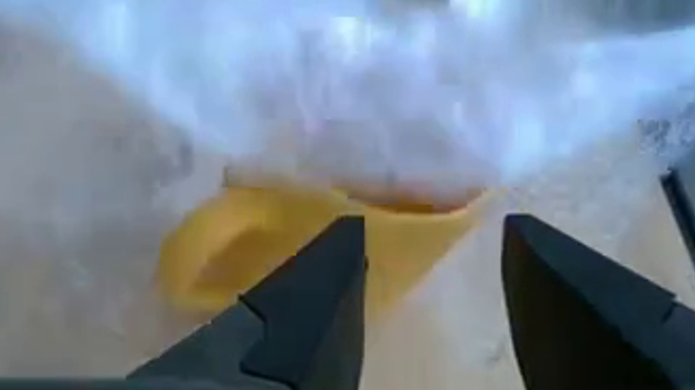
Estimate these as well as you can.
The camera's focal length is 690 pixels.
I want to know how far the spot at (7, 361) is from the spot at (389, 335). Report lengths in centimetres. I get 13.7 cm.
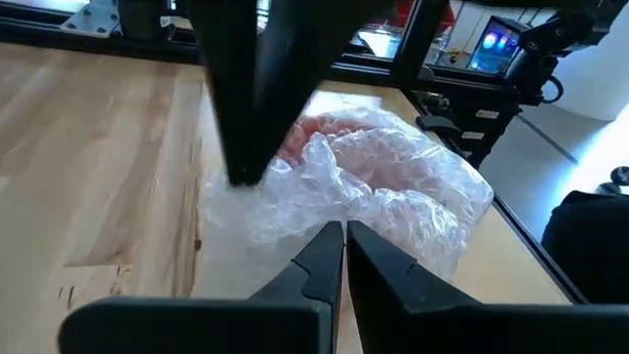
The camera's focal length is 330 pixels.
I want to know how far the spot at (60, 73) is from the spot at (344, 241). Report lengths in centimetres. I get 38.1 cm.
